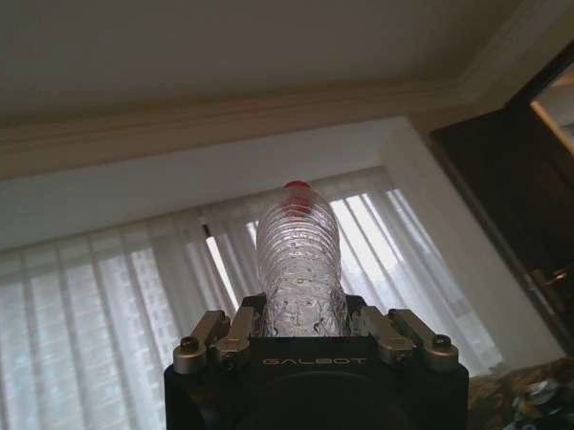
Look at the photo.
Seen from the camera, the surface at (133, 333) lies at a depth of 7 ft.
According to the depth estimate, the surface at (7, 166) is 5 ft from the camera.
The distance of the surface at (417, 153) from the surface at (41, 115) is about 7 ft.
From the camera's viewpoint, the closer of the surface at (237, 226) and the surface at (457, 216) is the surface at (457, 216).
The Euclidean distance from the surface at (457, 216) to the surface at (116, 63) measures 6 ft.
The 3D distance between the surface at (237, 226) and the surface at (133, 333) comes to 3 ft.
